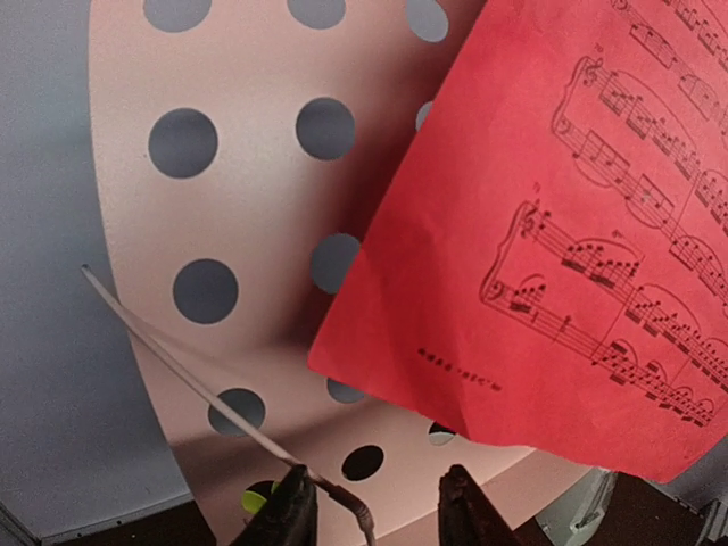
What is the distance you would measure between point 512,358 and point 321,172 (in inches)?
3.01

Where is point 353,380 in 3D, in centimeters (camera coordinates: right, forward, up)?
(-0.5, 9.6, -2.5)

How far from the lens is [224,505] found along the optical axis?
0.123m

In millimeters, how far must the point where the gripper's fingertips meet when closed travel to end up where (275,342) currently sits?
54

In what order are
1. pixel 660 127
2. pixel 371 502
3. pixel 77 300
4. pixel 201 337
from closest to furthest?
pixel 660 127
pixel 201 337
pixel 371 502
pixel 77 300

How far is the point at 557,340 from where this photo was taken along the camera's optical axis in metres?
0.096

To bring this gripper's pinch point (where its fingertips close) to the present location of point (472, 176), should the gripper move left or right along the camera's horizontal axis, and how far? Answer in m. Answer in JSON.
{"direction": "right", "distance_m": 0.021}

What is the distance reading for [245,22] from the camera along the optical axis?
89 mm

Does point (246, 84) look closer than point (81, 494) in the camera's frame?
Yes

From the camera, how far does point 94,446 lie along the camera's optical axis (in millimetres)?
490

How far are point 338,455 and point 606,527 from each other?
709 millimetres

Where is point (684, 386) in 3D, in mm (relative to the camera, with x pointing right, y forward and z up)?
(117, 109, -38)

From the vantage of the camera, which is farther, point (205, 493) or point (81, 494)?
point (81, 494)

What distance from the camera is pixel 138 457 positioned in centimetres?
54.5

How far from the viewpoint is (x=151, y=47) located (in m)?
0.079

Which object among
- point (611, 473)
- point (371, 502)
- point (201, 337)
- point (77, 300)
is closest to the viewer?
point (201, 337)

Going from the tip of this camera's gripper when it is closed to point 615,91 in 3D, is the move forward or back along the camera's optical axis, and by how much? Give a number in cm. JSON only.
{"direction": "back", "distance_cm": 1.8}

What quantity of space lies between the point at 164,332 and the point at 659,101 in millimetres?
155

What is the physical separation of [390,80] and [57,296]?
20.97 inches

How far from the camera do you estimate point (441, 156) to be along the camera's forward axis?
8.1 cm

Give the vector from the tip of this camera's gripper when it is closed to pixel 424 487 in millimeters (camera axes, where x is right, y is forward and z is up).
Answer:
(24, 80, -49)

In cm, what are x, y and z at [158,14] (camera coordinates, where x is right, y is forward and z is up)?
(-6.0, 7.6, 7.5)

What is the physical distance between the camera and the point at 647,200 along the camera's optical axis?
8.5 cm

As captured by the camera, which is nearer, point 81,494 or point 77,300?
point 77,300

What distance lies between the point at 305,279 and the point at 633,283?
9.9 cm

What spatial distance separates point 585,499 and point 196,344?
0.619 m

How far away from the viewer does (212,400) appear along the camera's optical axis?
10.2 centimetres
